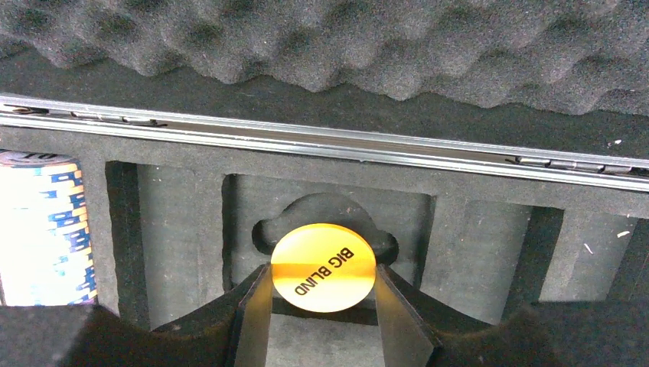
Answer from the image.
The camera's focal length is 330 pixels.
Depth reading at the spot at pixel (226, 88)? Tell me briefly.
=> Around 5.1 inches.
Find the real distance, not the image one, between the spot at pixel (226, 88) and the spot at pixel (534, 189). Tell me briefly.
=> approx 5.1 inches
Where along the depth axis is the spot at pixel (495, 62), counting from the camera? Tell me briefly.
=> Somewhere near 4.5 inches.
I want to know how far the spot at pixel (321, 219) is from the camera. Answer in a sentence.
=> The depth is 6.5 inches.
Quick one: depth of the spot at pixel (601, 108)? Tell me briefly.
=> Somewhere near 5.0 inches.
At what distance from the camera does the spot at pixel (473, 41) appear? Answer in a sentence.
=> It's about 4.2 inches away.
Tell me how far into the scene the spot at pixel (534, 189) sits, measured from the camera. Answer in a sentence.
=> It's about 5.3 inches away.
